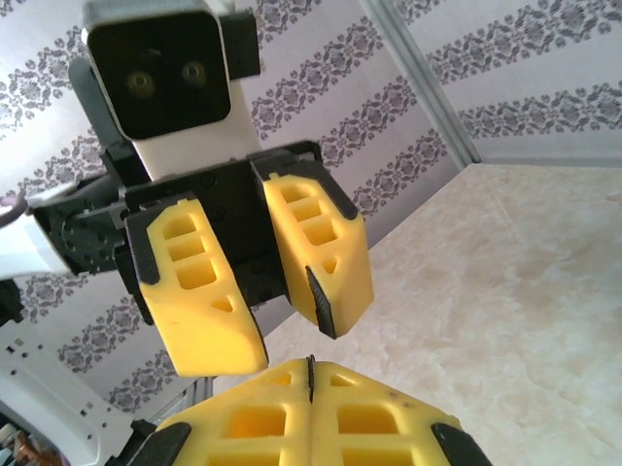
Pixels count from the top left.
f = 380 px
What's the camera depth reading for pixel (x=100, y=38), in meters?
0.119 meters
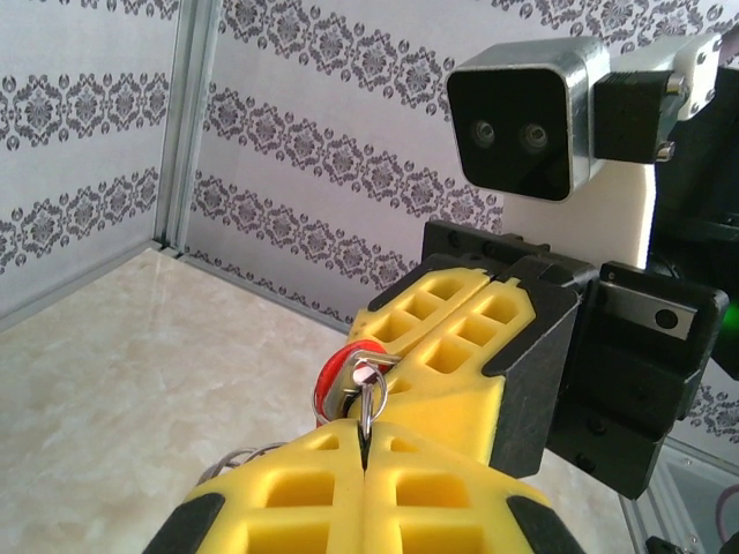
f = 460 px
What's the camera depth reading for pixel (x=21, y=211), in meters?
0.472 meters
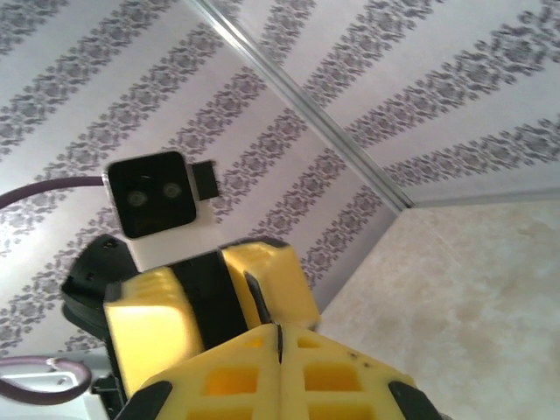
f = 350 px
What's the camera depth reading for pixel (x=420, y=369), in meters?
0.445 meters
